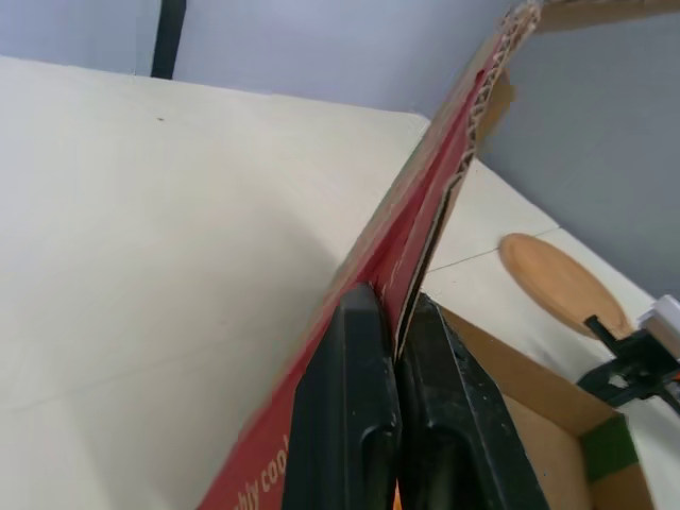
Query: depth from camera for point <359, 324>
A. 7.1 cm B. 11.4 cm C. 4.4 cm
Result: A
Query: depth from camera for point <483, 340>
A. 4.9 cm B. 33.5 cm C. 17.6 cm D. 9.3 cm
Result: B
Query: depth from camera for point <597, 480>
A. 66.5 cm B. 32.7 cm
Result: B
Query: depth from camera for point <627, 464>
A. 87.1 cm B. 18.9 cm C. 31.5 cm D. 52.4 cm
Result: C
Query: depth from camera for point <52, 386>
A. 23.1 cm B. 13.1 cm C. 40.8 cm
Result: A
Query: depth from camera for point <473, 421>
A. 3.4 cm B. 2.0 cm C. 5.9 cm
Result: C
